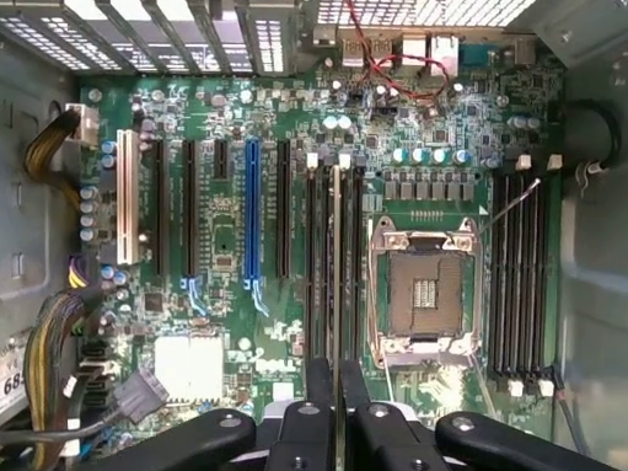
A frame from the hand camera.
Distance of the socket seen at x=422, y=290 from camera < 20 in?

yes

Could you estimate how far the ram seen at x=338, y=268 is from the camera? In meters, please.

approx. 0.319 m

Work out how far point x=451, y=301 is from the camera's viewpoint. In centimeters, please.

approx. 32.9 cm

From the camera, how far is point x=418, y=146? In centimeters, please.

approx. 32.3 cm

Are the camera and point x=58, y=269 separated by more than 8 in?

yes

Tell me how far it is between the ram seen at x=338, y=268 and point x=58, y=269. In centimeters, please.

approx. 17.9 cm

